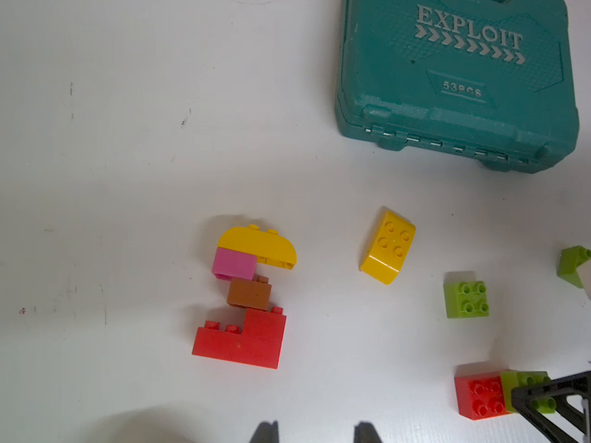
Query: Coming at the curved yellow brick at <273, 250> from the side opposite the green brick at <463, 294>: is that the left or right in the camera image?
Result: left
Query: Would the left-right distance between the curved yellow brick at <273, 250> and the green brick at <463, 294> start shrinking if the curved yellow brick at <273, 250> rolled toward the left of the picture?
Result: no
